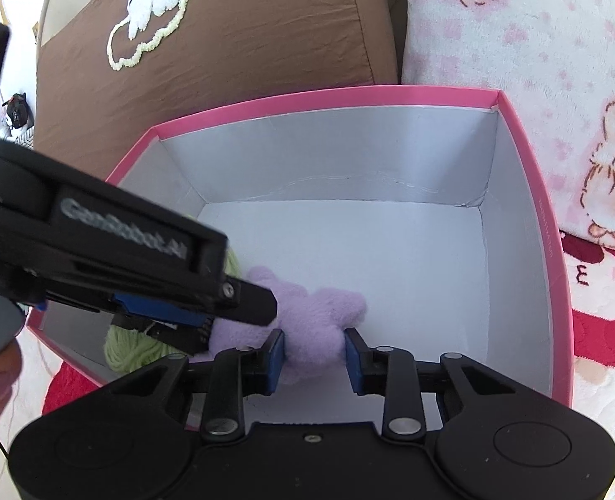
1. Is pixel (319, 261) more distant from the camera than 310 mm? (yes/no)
No.
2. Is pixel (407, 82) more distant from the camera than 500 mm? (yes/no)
No.
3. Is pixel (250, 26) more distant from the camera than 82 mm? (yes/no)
Yes.
